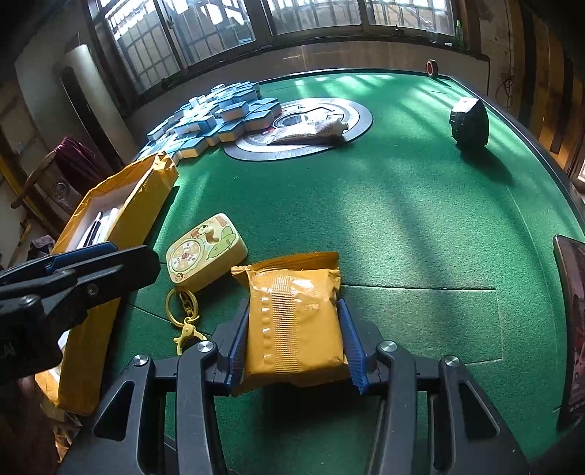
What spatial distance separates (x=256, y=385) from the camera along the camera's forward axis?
0.091 metres

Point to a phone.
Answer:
(574,292)

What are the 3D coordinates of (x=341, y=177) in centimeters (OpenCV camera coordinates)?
(4.5, -6.6, 20.2)

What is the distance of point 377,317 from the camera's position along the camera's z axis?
0.121 meters

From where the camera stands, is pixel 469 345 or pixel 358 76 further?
pixel 358 76

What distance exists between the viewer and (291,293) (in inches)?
4.26

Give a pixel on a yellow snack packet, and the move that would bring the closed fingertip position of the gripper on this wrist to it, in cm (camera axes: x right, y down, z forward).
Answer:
(294,322), offset (-0.1, -0.2, -3.0)

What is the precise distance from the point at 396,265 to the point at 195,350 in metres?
0.126

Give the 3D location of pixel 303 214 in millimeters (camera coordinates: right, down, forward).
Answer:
(8, -27, 183)

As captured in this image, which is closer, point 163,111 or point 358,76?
point 358,76

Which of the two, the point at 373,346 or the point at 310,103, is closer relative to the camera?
the point at 373,346

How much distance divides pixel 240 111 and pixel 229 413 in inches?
15.03

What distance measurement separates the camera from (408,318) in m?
0.116

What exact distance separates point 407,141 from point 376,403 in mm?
262

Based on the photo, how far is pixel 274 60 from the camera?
1.005m

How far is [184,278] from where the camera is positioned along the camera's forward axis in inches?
5.71

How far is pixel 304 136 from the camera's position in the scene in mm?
249

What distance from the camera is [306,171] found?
219 mm

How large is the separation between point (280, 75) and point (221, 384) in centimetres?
149.6
